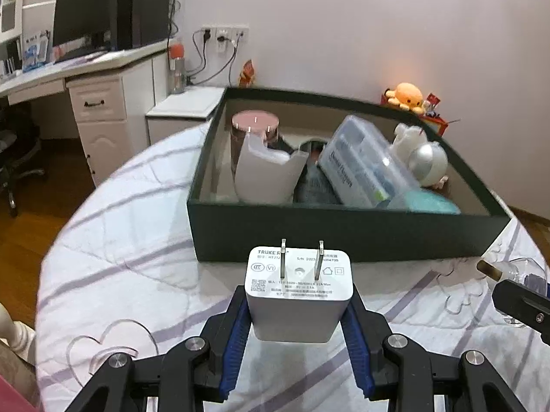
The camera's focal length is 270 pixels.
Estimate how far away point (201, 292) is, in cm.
16.3
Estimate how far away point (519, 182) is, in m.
1.535
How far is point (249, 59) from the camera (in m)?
1.157
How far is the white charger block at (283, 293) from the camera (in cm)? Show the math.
Real size ≈ 3.7 cm
Edge pixels: (245, 292), (350, 297)
Size in the image = √((350 - 245)² + (297 - 292)²) = 105 px
Depth = focal length · real size / size in the image = 270 · 3.7 / 105 = 9.5 cm
